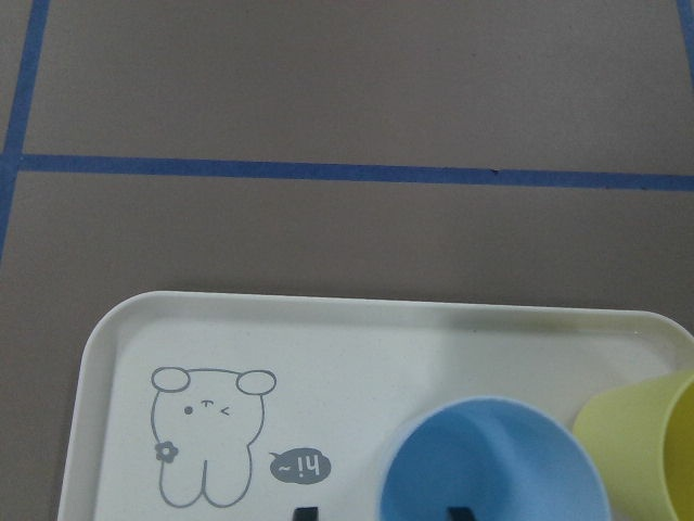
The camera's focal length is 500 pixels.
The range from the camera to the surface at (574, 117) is 29.5 centimeters.
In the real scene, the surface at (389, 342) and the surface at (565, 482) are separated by 10.0 centimeters, point to point.
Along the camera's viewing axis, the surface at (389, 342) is 25.6 centimeters out.
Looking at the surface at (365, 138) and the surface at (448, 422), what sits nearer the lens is the surface at (448, 422).
